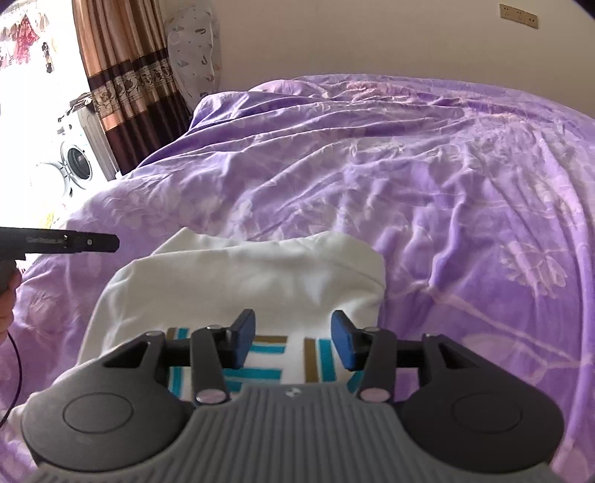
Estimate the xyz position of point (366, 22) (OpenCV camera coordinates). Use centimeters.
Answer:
(40.1, -123.9, 110.4)

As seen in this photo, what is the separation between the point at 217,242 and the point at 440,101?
2.109 ft

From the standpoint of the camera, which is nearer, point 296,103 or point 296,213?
point 296,213

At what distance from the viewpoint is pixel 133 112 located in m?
1.171

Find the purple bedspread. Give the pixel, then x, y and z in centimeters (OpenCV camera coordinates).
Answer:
[428,178], at (16.9, -8.9, 31.3)

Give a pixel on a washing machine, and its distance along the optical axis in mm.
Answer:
[74, 164], 1587 mm

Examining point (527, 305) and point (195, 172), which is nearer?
point (527, 305)

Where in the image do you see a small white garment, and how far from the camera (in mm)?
(260, 282), 224 mm

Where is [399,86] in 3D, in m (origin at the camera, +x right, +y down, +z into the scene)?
(0.293, -0.449, 0.632)

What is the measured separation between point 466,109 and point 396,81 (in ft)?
0.802

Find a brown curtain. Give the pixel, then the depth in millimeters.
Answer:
(126, 74), 1055 millimeters

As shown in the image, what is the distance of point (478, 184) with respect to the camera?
0.293 metres

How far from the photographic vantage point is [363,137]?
429 millimetres

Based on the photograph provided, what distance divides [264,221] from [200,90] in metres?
1.696

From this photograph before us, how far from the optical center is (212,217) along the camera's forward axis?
0.337 meters

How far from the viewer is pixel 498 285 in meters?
0.199

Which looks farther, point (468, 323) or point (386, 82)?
point (386, 82)

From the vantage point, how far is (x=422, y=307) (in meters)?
0.208

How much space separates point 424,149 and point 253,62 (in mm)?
1560

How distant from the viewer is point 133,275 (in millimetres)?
236

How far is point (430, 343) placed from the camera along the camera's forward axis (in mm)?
81
